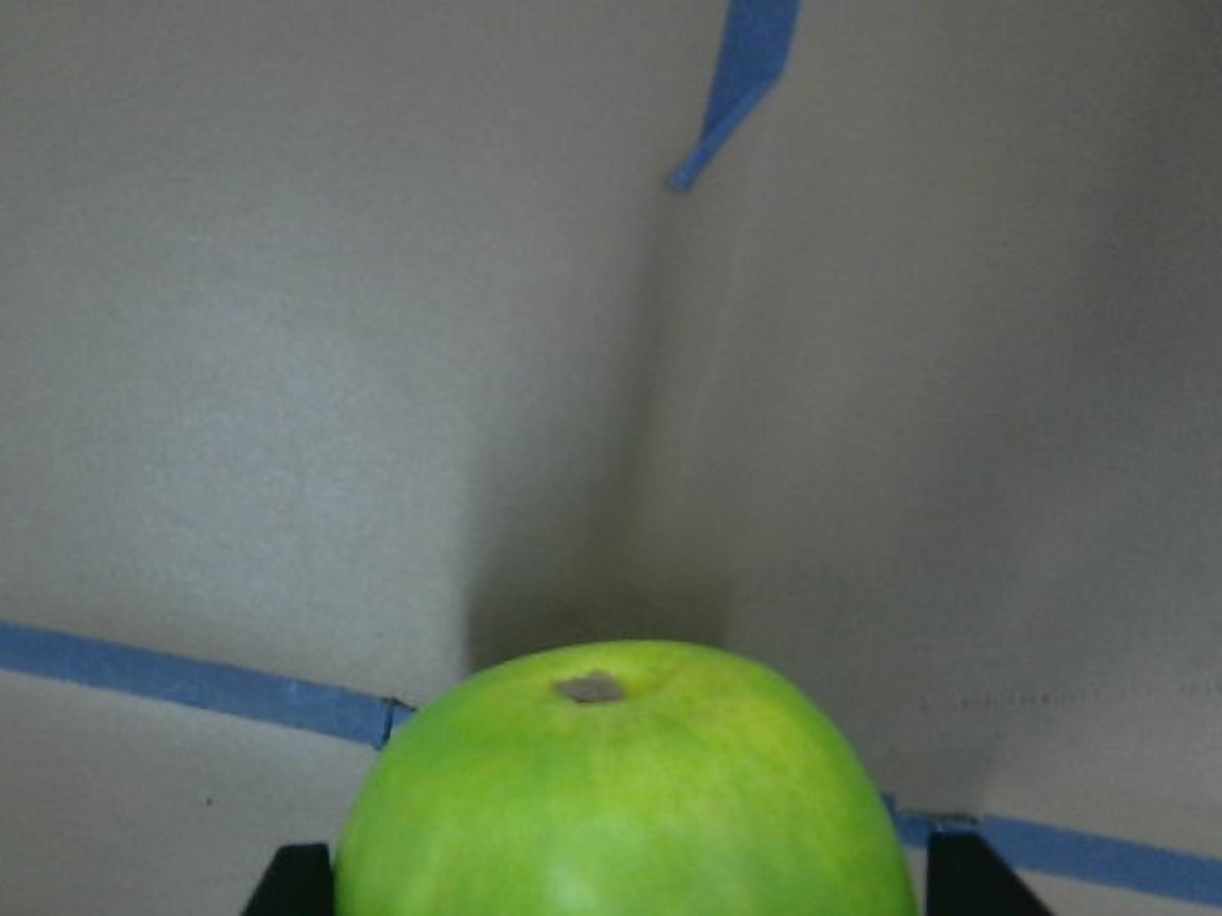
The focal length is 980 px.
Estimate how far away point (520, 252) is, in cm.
15.2
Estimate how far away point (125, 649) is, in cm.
17.7
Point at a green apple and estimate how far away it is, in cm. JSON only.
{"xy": [627, 824], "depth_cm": 12.0}
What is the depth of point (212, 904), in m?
0.192
